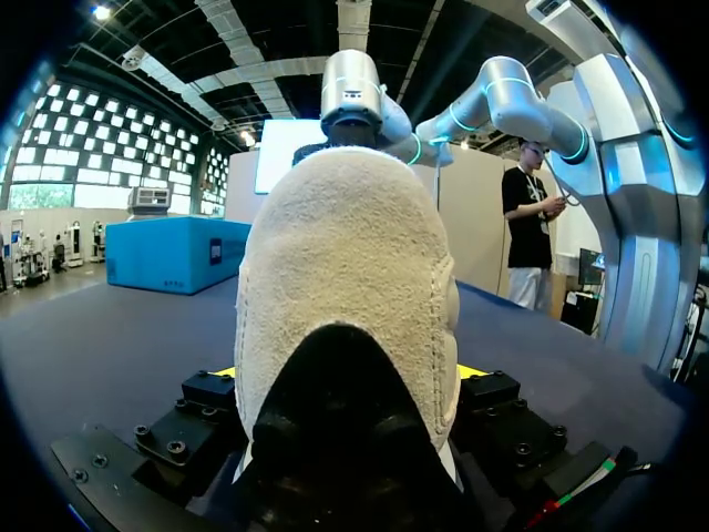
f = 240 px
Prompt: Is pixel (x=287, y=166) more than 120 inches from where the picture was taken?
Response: no

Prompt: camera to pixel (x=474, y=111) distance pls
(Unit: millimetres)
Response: approx. 418 millimetres

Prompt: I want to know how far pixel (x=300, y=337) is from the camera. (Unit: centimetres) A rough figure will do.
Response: approx. 5 centimetres

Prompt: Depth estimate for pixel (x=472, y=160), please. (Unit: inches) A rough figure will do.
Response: approx. 78 inches

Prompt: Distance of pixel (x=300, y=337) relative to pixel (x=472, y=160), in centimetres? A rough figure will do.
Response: approx. 258 centimetres

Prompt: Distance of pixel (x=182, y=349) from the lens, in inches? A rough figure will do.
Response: approx. 7 inches

